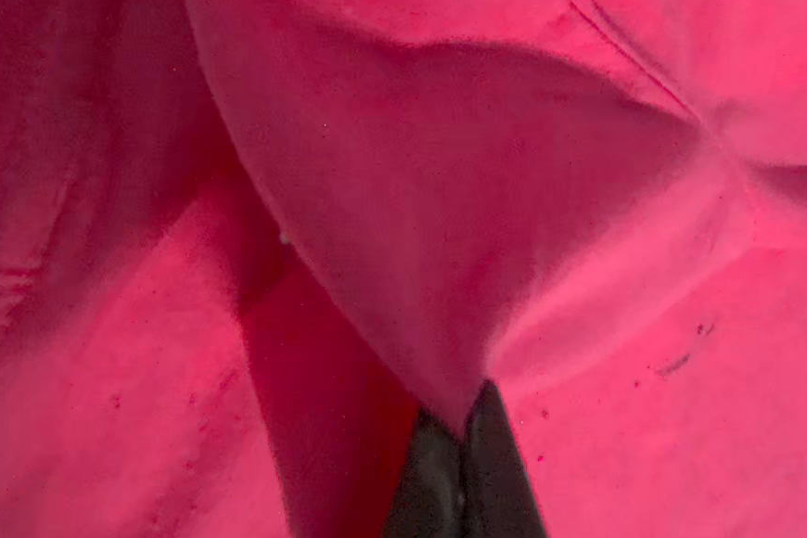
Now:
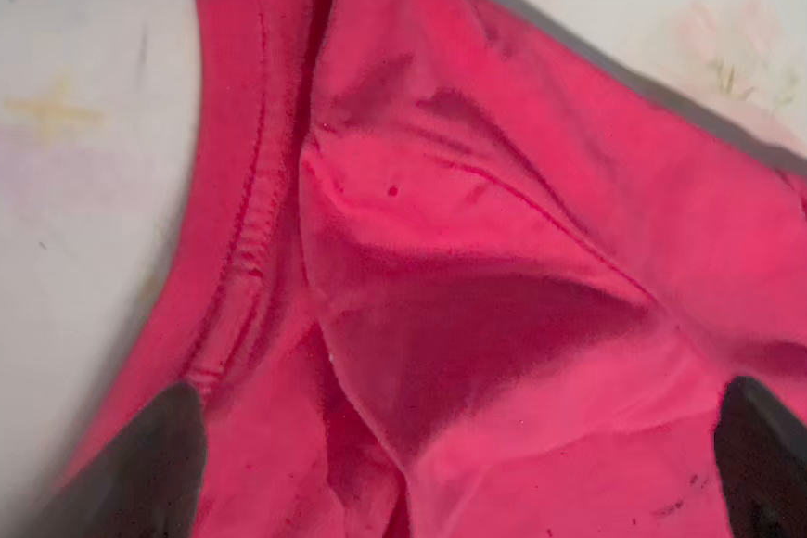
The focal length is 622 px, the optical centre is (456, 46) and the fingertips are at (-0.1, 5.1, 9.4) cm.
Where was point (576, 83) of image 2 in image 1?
out of view
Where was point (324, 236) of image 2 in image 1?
[234, 3]
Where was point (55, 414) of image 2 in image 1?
out of view
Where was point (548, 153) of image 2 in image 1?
out of view
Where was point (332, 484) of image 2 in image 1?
[258, 407]
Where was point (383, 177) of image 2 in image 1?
out of view
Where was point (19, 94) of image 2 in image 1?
out of view
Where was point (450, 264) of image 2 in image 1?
[444, 64]
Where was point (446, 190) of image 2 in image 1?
out of view
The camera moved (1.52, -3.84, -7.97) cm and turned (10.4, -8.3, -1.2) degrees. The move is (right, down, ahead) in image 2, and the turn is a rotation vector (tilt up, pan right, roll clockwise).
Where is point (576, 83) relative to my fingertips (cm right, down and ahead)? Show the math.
In image 1: out of view, so can't triangulate
Depth ≈ 23.7 cm
Right of the camera = (x - centre x) × depth / focal length = (576 - 456) × 23.7 / 622 = 4.6 cm
Down from the camera = (y - centre y) × depth / focal length = (83 - 46) × 23.7 / 622 = 1.4 cm
From the fingertips = (right, down, depth) - fingertips = (4.6, 1.4, 23.7) - (-0.1, 5.1, 9.4) = (4.7, -3.7, 14.3) cm
Between the fingers? no
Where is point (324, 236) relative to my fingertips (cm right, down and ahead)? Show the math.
In image 1: (234, 3)
Lens distortion: small, but non-square pixels can throw off triangulation
Depth ≈ 19.6 cm
Right of the camera ≈ -4.1 cm
Down from the camera ≈ 5.6 cm
From the fingertips = (right, down, depth) - fingertips = (-4.1, 5.6, 19.6) - (-0.1, 5.1, 9.4) = (-4.0, 0.5, 10.2) cm
Between the fingers? no
